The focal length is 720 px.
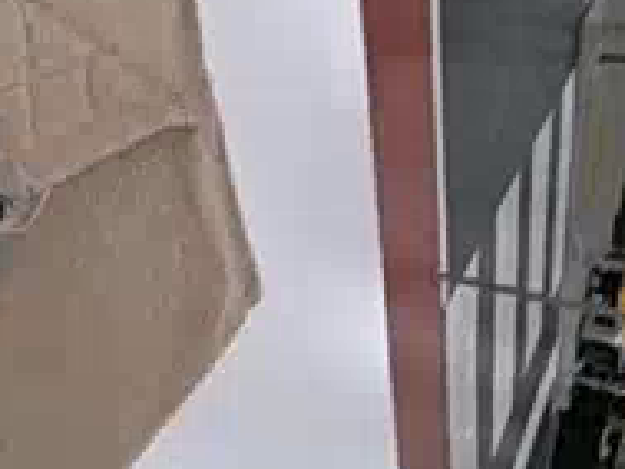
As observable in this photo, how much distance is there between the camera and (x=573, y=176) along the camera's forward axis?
6858 millimetres

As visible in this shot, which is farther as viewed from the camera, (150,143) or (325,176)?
(325,176)

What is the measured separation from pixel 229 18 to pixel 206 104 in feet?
0.261

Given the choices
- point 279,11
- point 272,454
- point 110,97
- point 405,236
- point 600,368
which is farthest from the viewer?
point 600,368

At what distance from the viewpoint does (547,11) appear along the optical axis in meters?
5.005

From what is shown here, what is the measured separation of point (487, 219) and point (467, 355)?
2.689 feet

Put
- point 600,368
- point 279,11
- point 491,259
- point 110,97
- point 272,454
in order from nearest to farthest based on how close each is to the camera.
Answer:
point 110,97 → point 279,11 → point 272,454 → point 491,259 → point 600,368

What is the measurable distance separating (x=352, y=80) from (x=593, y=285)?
8.394 m

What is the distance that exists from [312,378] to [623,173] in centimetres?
1067.4

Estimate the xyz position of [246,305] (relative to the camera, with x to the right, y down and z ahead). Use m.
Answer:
(-0.040, 0.041, 0.423)

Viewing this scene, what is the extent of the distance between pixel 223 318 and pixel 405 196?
2.817m

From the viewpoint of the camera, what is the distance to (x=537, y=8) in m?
4.742

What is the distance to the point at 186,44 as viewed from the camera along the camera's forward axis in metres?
0.320

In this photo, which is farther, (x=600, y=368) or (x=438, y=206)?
(x=600, y=368)

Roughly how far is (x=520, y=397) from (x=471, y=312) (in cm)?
214.3

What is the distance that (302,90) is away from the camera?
0.474 meters

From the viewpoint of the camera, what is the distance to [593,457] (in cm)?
860.8

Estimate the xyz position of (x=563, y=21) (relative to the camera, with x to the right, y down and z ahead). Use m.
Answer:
(1.873, -1.614, 5.493)

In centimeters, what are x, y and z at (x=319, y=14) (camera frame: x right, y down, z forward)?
(0.4, -14.6, 46.9)

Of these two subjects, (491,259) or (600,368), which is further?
(600,368)

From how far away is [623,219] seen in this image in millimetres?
10426

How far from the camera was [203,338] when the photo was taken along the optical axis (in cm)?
38.9

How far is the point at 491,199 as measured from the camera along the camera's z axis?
174.35 inches
